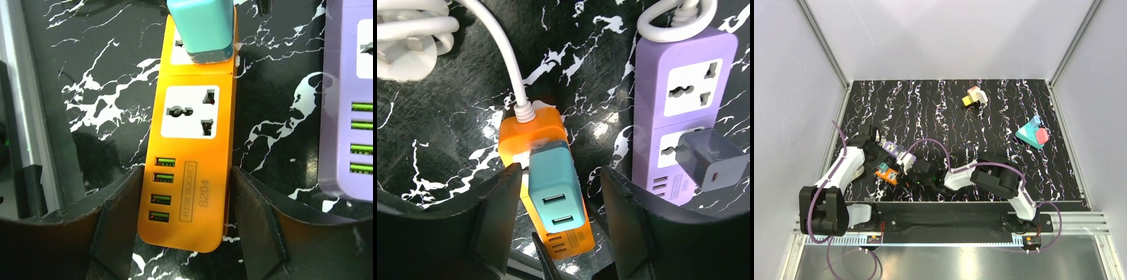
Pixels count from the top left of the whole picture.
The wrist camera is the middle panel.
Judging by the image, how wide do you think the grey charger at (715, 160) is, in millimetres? 47 mm.
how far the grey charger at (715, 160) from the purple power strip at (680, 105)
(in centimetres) 4.1 cm.
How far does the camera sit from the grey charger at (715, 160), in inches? 5.6 in.
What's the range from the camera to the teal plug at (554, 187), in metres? 0.121 m.
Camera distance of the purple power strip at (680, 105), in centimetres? 15.0 cm.
